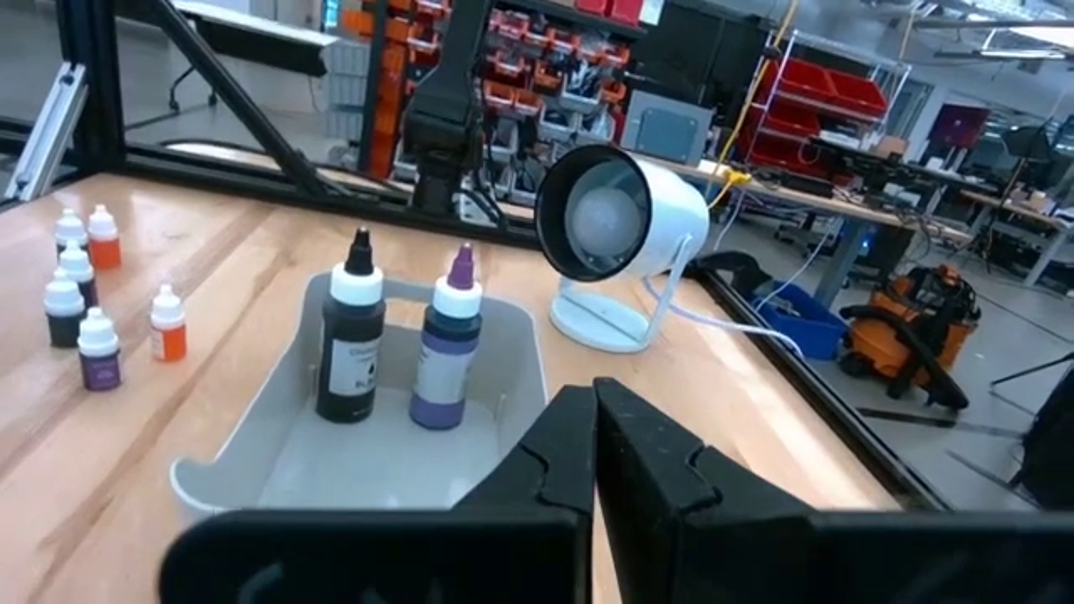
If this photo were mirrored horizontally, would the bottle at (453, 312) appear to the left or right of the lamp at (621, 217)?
Right
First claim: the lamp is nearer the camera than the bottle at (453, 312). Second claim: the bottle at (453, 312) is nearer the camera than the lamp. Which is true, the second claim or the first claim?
The second claim
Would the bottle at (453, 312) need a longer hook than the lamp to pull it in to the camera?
No
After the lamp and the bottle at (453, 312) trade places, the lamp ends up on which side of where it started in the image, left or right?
Left
